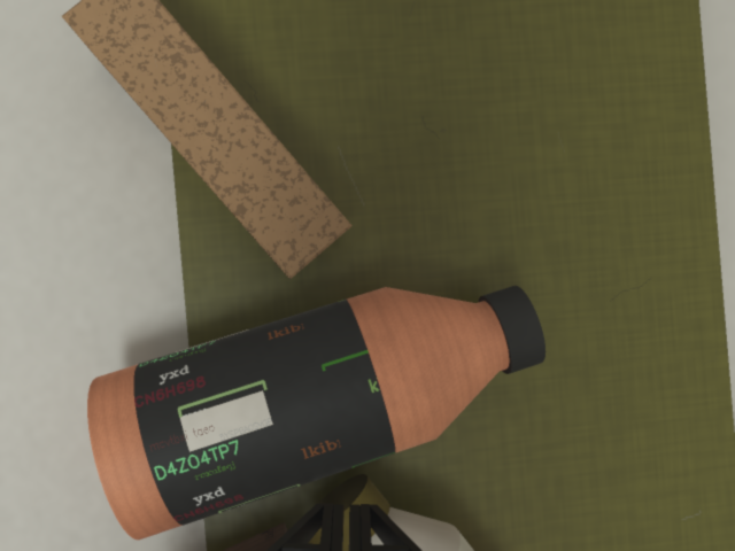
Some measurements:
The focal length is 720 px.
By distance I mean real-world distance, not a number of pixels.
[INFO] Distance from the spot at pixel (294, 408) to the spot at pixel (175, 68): 11.8 cm
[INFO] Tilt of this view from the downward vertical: 7°
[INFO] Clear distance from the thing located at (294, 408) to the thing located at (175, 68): 1.3 cm
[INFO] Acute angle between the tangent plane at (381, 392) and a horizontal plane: 4°
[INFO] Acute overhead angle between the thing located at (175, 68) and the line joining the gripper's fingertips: 48°
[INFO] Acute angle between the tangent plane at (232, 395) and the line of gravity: 65°
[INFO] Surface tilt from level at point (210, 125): 0°
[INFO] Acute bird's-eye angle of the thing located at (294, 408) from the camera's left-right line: 17°
